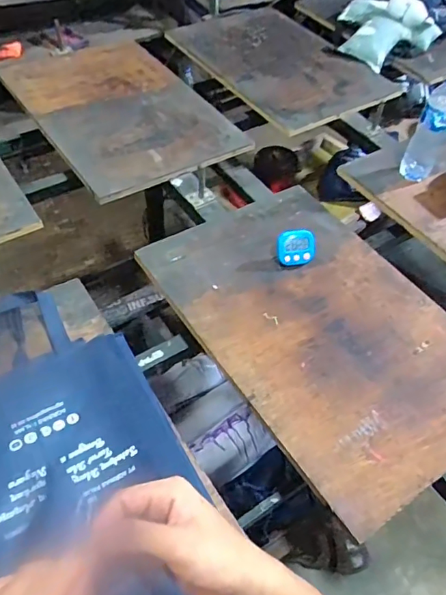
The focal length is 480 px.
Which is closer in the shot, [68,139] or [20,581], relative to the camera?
[20,581]

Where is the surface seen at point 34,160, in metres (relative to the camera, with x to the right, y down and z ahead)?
(-0.527, -0.381, 1.352)

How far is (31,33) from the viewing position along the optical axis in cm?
232.1

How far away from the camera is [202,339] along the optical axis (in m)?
0.778

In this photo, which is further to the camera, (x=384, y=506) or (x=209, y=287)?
(x=209, y=287)

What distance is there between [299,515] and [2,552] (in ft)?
3.343

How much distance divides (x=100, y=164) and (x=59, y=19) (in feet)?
5.718

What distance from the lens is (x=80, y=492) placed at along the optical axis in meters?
0.595

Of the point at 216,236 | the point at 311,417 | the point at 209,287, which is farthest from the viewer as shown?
the point at 216,236

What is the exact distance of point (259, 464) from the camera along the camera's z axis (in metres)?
1.380

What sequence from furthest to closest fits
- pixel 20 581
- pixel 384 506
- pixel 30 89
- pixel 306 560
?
pixel 306 560 → pixel 30 89 → pixel 384 506 → pixel 20 581

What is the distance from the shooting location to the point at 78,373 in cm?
71.3

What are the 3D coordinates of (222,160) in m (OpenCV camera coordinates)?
(-0.002, -0.322, 1.138)

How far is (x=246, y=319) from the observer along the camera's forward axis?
0.802 metres

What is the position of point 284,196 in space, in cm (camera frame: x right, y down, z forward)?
(13.3, -21.7, 104.0)

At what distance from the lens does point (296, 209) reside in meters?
1.016

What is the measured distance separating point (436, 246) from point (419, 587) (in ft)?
3.412

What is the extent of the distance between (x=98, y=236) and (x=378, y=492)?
1.823 metres

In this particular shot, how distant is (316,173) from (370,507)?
1674mm

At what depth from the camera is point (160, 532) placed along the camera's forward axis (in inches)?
12.62

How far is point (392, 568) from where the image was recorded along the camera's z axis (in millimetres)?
1396

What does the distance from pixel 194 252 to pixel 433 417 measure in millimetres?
491

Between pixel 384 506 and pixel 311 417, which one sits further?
pixel 311 417
